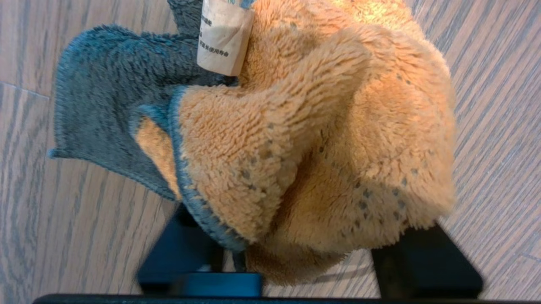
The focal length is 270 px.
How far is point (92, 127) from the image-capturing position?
0.094 m

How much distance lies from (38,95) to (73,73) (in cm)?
4.3

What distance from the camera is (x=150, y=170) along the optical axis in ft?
0.324

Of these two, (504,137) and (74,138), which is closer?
(74,138)

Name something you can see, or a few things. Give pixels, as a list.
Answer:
- white tag (221,40)

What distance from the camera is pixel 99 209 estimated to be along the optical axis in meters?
0.132

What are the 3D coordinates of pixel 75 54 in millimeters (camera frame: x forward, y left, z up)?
(86, 62, 31)

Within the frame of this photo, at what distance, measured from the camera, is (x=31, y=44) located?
107 millimetres

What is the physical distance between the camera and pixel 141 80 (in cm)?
8.9

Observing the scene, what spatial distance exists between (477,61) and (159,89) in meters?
0.131

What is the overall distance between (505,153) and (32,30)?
21.7cm

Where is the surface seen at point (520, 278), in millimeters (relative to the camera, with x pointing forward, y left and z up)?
(157, -151, -76)

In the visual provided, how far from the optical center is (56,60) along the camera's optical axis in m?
0.110

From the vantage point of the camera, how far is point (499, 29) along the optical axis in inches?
4.37

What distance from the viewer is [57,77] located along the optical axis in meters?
0.088

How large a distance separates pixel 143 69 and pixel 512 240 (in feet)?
0.668

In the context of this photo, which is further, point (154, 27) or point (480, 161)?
point (480, 161)

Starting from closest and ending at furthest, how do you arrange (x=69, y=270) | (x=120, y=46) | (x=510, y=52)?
(x=120, y=46), (x=510, y=52), (x=69, y=270)
